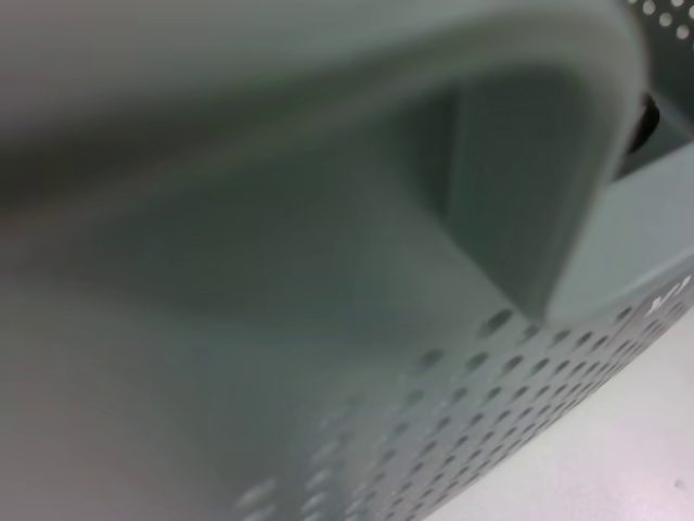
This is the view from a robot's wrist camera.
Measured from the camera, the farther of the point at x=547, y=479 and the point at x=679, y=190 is the point at x=547, y=479.
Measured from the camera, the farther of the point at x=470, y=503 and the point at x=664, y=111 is the point at x=664, y=111.
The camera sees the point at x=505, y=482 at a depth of 20.8 centimetres.
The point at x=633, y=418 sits 22.6 centimetres from the camera.
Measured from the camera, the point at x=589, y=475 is 21.2 centimetres away.
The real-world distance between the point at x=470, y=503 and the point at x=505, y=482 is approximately 1.4 centimetres.
